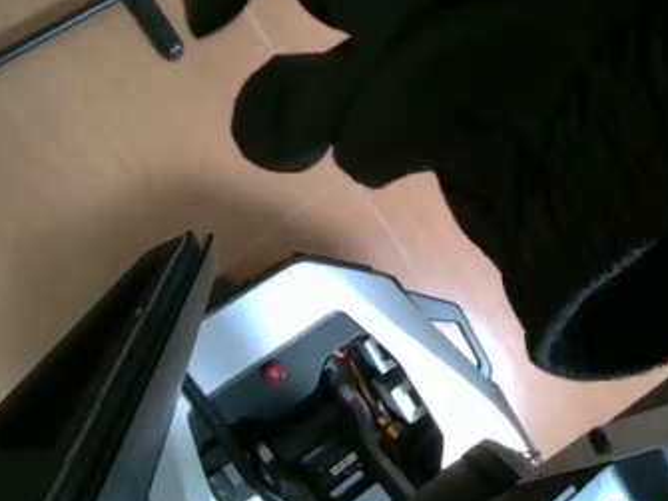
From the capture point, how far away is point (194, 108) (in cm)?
116.2

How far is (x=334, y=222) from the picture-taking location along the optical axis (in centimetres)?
123.2

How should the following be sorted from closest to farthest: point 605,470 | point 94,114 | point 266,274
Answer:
point 605,470 < point 266,274 < point 94,114

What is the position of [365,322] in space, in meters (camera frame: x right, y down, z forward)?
(0.051, 0.109, 0.987)

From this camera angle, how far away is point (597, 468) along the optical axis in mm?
327

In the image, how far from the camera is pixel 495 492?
395 mm

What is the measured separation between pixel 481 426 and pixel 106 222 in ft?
2.33

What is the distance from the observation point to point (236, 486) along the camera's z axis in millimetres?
972

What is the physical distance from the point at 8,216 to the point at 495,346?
3.008 ft

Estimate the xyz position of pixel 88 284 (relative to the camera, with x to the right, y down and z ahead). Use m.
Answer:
(-0.403, 0.058, 1.127)

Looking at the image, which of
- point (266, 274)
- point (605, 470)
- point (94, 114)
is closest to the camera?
point (605, 470)

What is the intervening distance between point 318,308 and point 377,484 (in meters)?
0.27

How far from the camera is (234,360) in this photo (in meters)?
0.93

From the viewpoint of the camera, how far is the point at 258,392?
37.74 inches

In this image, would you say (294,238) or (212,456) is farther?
(294,238)

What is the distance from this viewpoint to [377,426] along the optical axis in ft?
3.43

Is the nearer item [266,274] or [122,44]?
[266,274]

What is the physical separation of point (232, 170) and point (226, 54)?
20.0 centimetres

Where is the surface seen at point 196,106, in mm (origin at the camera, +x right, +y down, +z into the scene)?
(-232, -246, 1163)

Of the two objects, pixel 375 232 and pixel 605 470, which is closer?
pixel 605 470

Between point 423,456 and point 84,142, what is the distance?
755 millimetres

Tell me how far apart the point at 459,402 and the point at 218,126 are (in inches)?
24.73

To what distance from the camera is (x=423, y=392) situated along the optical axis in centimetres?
103.7
